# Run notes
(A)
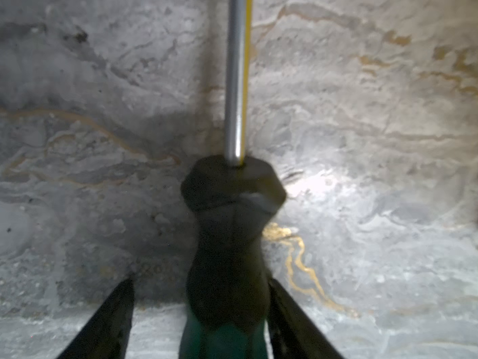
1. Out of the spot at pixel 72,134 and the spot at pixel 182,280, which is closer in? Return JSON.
{"answer": "spot at pixel 72,134"}
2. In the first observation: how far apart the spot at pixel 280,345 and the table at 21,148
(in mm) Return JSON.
{"answer_mm": 111}
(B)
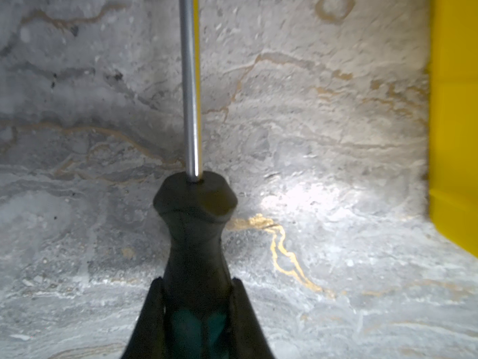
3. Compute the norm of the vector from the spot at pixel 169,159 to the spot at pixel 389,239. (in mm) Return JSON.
{"answer_mm": 111}
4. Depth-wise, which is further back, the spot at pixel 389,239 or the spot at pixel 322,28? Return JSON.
{"answer": "spot at pixel 389,239"}
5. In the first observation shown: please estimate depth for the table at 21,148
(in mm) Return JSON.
{"answer_mm": 66}
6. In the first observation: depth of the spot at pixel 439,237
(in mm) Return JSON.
{"answer_mm": 101}
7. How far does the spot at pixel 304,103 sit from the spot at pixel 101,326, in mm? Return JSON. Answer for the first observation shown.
{"answer_mm": 90}
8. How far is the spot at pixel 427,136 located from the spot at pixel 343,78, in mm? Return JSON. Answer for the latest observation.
{"answer_mm": 44}
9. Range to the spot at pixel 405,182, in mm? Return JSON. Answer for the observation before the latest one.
{"answer_mm": 91}
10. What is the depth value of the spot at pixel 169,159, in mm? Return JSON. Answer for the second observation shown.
{"answer_mm": 101}
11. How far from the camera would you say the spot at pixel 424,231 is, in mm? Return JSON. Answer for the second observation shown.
{"answer_mm": 125}
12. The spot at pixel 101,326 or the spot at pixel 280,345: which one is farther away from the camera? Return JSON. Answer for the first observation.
{"answer": "spot at pixel 280,345"}
